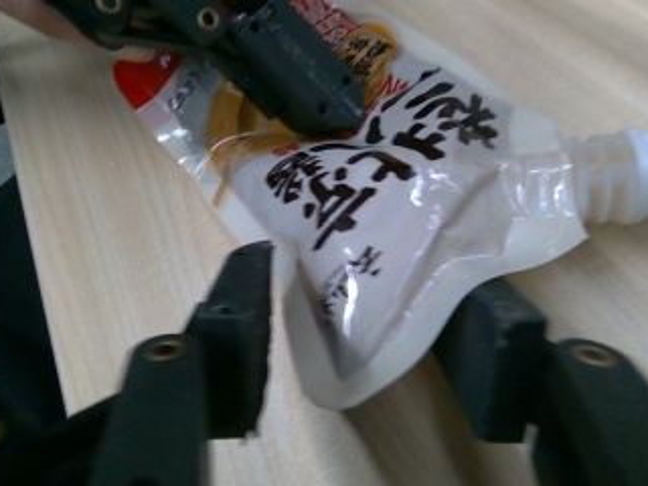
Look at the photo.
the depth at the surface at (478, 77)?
Approx. 13.2 cm.
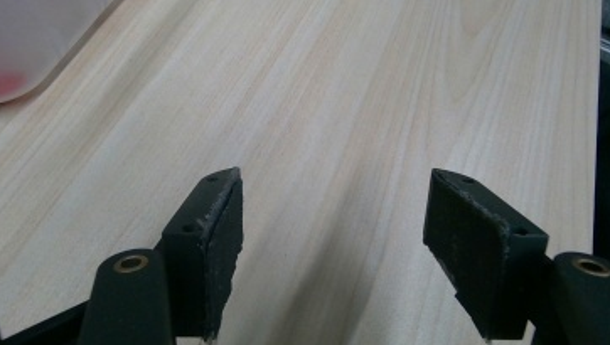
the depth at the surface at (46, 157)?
Approx. 12.8 cm.
